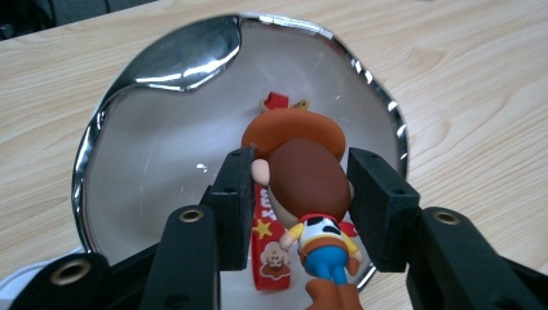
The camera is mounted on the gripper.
Estimate depth: the surface at [508, 14]. Report lengths in cm.
27.8 cm.

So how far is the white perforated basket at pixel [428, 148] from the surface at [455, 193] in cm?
I don't see the white perforated basket anywhere in the frame.

